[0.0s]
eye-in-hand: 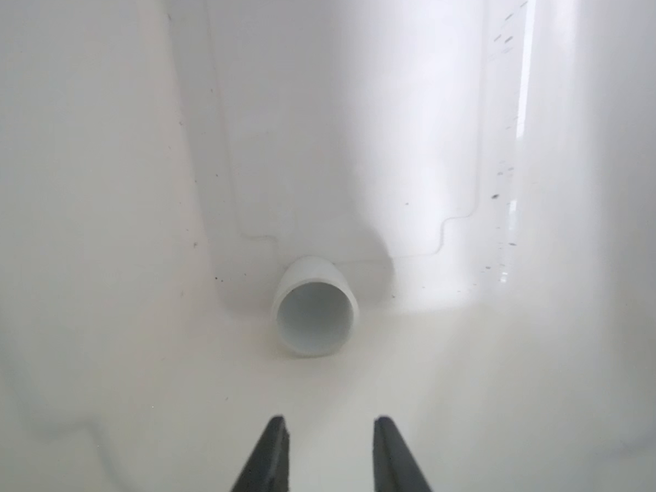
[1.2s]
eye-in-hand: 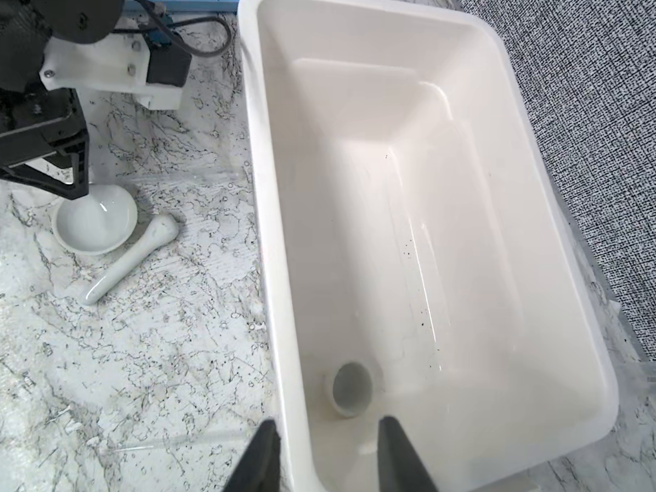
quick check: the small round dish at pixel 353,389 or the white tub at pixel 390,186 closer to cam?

The small round dish

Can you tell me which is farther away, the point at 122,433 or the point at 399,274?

The point at 399,274

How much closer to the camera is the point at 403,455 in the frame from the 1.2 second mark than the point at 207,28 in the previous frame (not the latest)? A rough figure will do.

10 centimetres

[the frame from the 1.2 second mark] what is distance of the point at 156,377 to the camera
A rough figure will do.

33 centimetres

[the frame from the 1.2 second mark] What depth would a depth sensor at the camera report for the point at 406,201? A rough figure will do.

46 centimetres

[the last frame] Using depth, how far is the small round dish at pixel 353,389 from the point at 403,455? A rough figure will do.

27 centimetres

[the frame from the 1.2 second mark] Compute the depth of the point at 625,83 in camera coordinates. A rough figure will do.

47 centimetres

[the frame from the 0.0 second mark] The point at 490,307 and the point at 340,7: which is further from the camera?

The point at 490,307

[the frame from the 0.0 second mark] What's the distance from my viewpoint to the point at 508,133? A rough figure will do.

20 centimetres

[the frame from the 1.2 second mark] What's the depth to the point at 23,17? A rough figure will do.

14 centimetres

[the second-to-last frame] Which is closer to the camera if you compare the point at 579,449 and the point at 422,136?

The point at 579,449

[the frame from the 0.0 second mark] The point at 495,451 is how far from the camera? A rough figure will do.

14 centimetres

